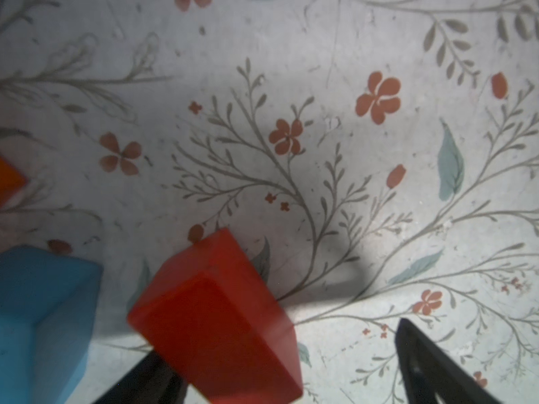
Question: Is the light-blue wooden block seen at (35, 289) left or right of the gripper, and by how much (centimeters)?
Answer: left: 8 cm

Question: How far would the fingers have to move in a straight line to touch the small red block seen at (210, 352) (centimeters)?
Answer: approximately 4 cm

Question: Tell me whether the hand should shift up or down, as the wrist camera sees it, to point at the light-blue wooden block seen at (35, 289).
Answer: up

